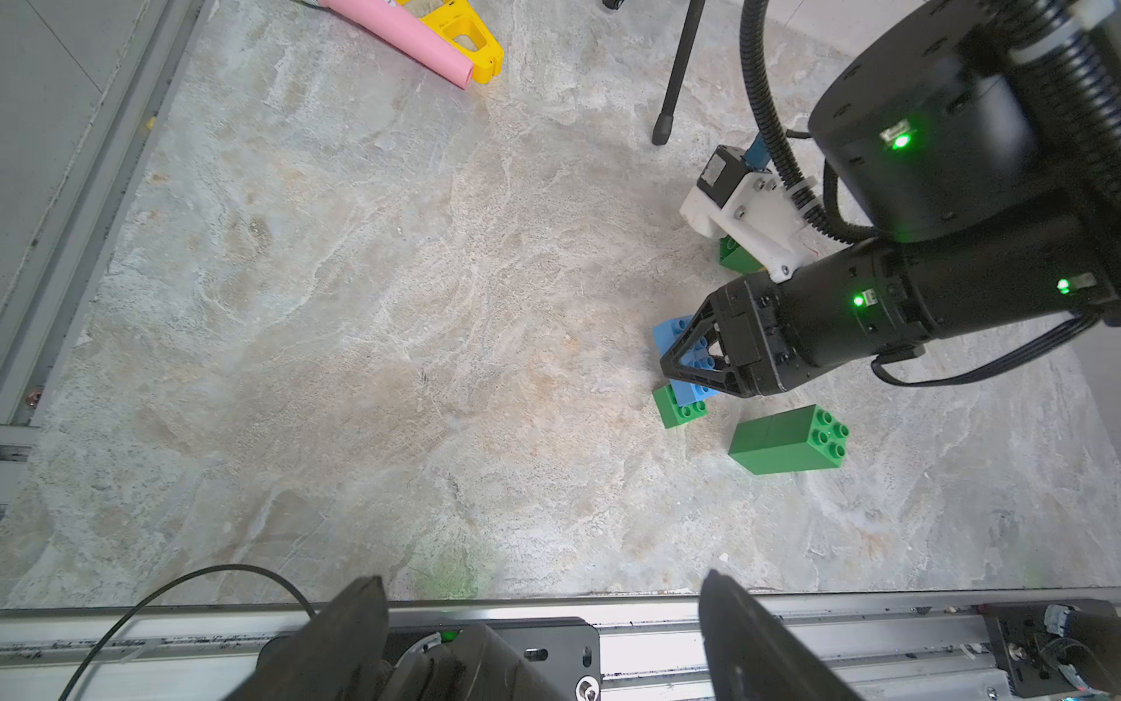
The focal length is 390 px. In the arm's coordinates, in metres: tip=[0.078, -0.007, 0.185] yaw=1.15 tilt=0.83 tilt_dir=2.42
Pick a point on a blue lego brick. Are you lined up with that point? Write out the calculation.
Blue lego brick: at (695, 357)
Spot straight below the gripper: (460, 536)
Error right in the picture: about 0.164 m
Error up in the picture: about 0.117 m
Picture right, in the arm's axes = (cos(yaw), sin(yaw)) = (cos(1.15), sin(1.15)) = (0.408, 0.913)
Picture up, in the arm's axes = (-sin(yaw), cos(yaw)) = (-0.913, 0.408)
Move = error right * picture right + error up * picture up = 0.164 * (0.408, 0.913) + 0.117 * (-0.913, 0.408) = (-0.040, 0.197) m
Goal = tip + move = (0.078, -0.007) + (-0.040, 0.197) = (0.038, 0.190) m
Distance to move = sqrt((-0.040)^2 + 0.197^2) = 0.201 m
Lined up (within 0.02 m)? 0.201 >= 0.02, so no
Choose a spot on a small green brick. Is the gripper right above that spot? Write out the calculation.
Small green brick: at (679, 412)
Spot straight below the gripper: (460, 536)
Error right in the picture: about 0.164 m
Error up in the picture: about 0.083 m
Picture right, in the arm's axes = (cos(yaw), sin(yaw)) = (cos(1.15), sin(1.15)) = (0.408, 0.913)
Picture up, in the arm's axes = (-sin(yaw), cos(yaw)) = (-0.913, 0.408)
Move = error right * picture right + error up * picture up = 0.164 * (0.408, 0.913) + 0.083 * (-0.913, 0.408) = (-0.009, 0.184) m
Goal = tip + move = (0.078, -0.007) + (-0.009, 0.184) = (0.069, 0.177) m
Distance to move = sqrt((-0.009)^2 + 0.184^2) = 0.184 m
Lined up (within 0.02 m)? 0.184 >= 0.02, so no
